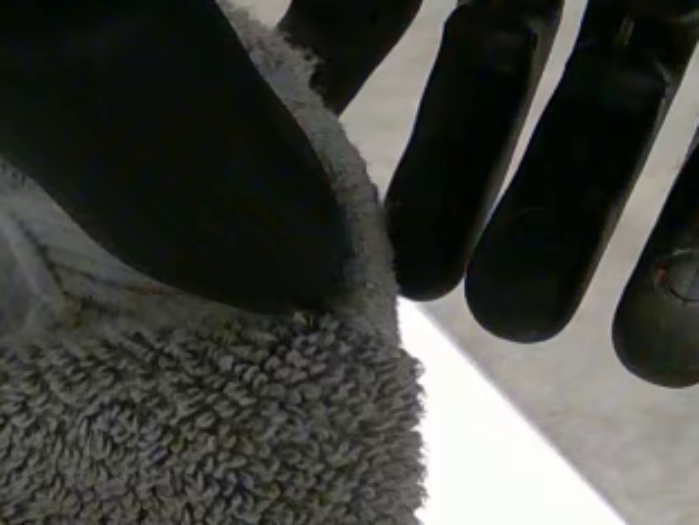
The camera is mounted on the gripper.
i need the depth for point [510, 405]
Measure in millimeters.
694 millimetres

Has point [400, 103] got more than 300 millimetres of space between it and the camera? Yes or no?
yes

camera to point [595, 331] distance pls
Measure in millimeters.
675 millimetres

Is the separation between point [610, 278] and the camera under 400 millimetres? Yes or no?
no

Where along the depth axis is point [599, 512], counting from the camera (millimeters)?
663 millimetres

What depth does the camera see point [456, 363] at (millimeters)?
689 millimetres

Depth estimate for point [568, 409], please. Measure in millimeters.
696 millimetres

